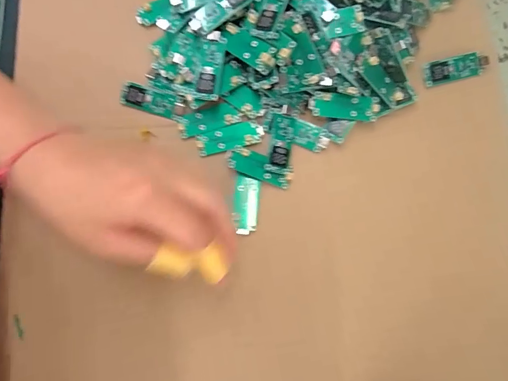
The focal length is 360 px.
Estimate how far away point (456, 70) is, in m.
0.290
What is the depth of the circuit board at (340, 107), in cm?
28.1
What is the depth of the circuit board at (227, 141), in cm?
28.5
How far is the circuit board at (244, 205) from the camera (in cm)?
27.7
